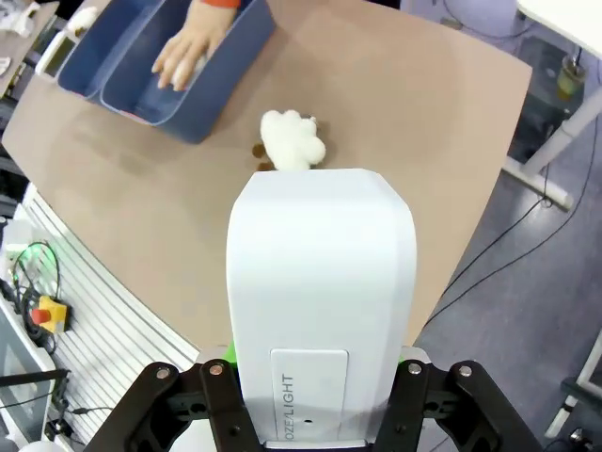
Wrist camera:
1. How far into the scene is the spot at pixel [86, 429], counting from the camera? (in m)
about 0.662 meters
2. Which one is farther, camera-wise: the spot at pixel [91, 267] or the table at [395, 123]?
the spot at pixel [91, 267]
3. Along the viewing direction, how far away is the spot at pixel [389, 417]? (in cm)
about 8.1 centimeters
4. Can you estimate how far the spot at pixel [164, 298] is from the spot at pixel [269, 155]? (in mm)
about 261 millimeters
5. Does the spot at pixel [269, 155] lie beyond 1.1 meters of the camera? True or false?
false
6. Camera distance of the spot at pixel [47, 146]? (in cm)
about 63.1 centimeters
